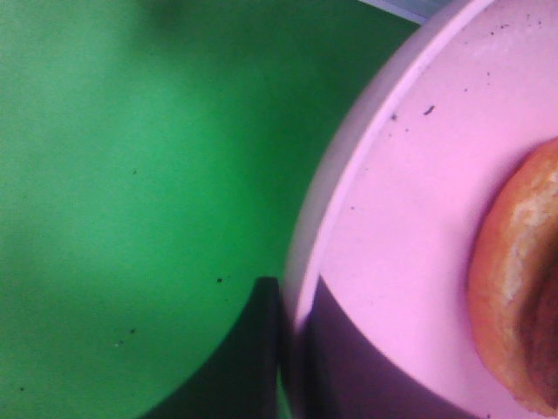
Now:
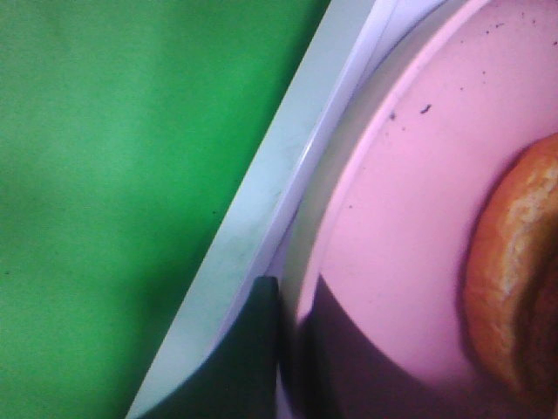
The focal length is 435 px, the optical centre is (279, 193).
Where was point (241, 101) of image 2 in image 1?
hidden
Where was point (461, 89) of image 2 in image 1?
moved
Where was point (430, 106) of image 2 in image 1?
moved
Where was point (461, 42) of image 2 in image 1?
moved
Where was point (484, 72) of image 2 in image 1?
moved
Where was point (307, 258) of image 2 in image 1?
moved
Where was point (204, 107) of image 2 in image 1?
hidden
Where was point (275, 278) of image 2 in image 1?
on the gripper
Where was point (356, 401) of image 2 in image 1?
on the gripper
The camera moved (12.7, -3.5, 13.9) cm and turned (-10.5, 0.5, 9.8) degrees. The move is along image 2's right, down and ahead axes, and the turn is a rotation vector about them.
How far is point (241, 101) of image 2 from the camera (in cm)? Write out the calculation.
In image 1: hidden, so can't triangulate
Depth ≈ 17.6 cm
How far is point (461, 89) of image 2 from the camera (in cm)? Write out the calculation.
In image 1: it moved, so can't triangulate
Depth ≈ 12.2 cm
